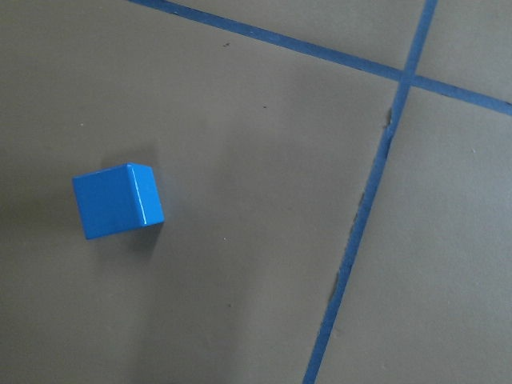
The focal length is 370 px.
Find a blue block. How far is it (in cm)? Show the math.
Pixel: (117, 201)
Opposite edges: (77, 209), (157, 190)
Size in pixels = √((157 − 77)² + (209 − 190)²) = 82 px
Real size ≈ 6.4 cm
Depth = focal length × real size / size in pixels = 370 × 6.4 / 82 = 28.9 cm
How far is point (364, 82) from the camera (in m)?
0.32
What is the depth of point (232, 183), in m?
0.33
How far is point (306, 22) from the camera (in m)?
0.33
